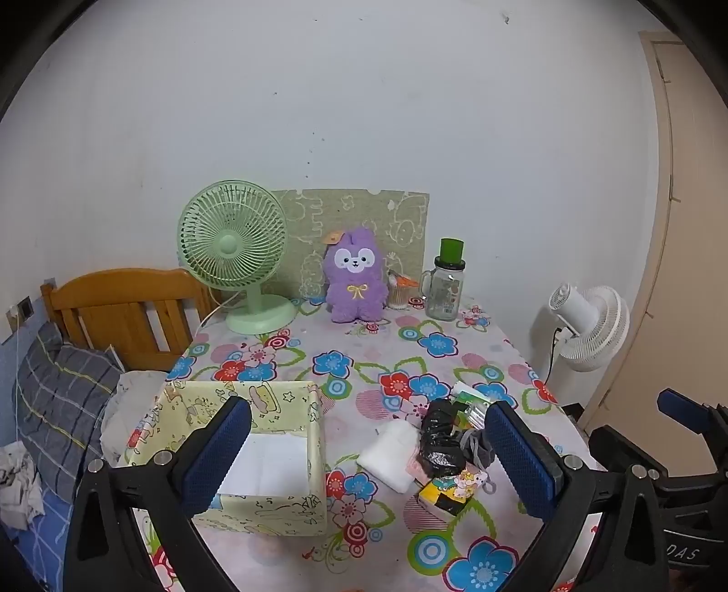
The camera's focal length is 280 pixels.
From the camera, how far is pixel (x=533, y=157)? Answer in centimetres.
59.7 cm.
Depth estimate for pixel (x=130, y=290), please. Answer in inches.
25.0 in.
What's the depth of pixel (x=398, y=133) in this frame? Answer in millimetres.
566 mm.
